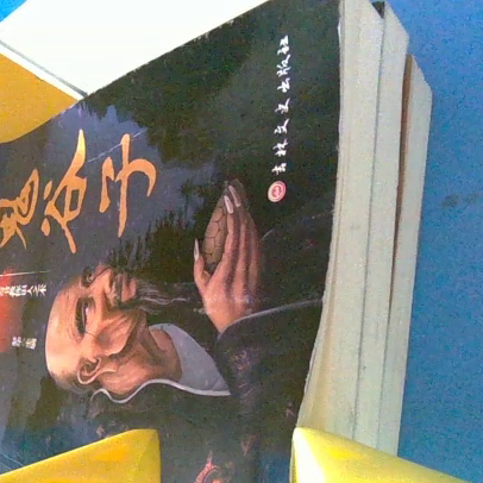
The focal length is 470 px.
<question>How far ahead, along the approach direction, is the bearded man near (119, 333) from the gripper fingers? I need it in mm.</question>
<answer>46</answer>
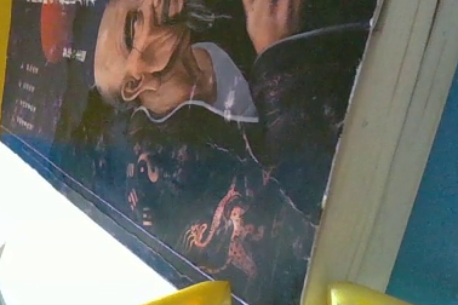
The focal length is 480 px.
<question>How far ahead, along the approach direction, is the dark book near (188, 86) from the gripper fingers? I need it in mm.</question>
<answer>47</answer>
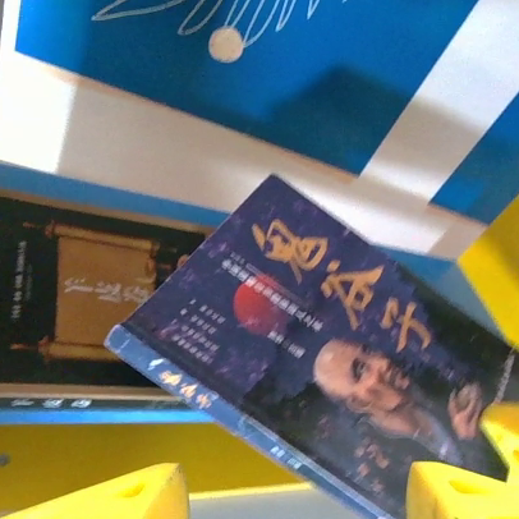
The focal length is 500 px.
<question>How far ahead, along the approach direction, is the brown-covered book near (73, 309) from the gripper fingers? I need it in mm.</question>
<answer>183</answer>
